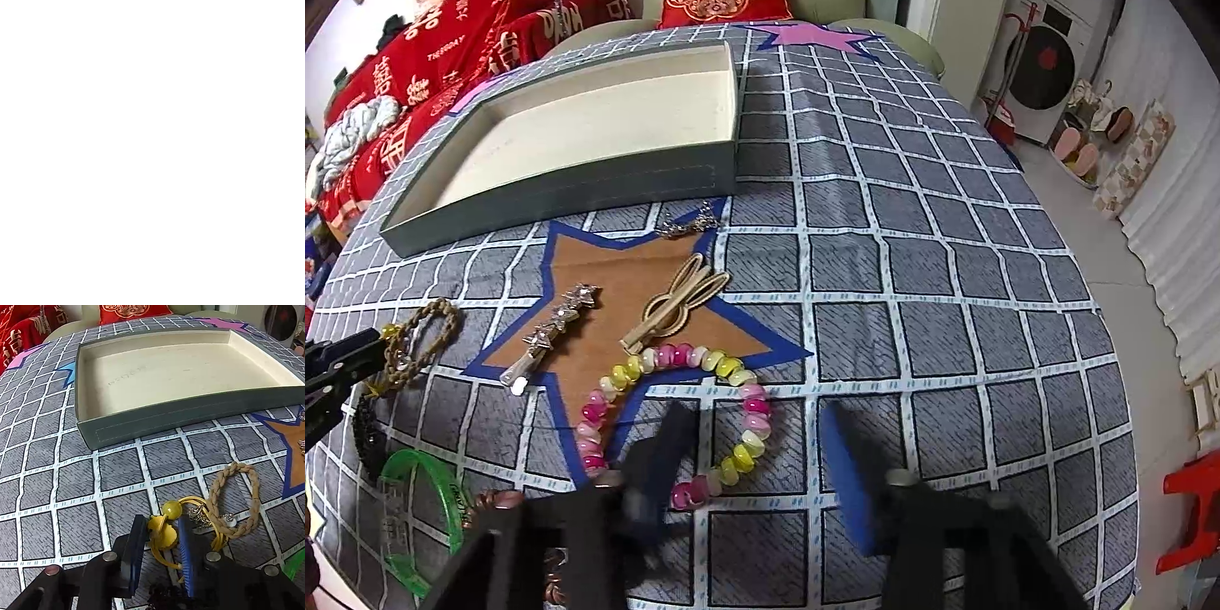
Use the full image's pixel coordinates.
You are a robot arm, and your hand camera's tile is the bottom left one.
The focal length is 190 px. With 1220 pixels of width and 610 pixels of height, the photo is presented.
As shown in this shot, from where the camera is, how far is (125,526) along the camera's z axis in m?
0.13

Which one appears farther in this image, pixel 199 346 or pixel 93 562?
pixel 199 346

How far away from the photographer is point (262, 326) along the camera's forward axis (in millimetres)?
1155

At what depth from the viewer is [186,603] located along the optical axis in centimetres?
8.9

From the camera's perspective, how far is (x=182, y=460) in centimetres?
15.6

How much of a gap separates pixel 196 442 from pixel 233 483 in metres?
0.05

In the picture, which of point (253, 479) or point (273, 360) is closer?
point (253, 479)

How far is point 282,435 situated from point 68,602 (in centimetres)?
22.4

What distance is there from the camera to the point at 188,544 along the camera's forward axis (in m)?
0.08

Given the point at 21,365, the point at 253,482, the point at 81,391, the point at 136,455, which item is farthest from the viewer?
the point at 21,365

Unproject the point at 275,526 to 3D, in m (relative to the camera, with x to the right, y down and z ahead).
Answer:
(0.093, 0.052, 0.116)

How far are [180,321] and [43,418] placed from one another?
453 mm

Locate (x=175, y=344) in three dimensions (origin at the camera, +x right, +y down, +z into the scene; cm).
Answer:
(3.9, -20.6, 30.0)

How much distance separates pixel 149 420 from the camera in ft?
0.52

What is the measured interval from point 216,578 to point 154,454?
0.376ft

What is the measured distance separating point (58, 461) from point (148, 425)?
0.290ft

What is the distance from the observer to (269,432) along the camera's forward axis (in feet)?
0.56

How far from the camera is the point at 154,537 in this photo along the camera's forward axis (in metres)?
0.11

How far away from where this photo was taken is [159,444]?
16.4cm

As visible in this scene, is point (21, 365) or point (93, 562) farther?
point (21, 365)

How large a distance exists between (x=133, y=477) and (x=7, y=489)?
0.13 m

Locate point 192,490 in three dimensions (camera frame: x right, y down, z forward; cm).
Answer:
(3.0, 2.5, 13.9)

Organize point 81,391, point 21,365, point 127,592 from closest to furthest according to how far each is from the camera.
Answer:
1. point 127,592
2. point 81,391
3. point 21,365
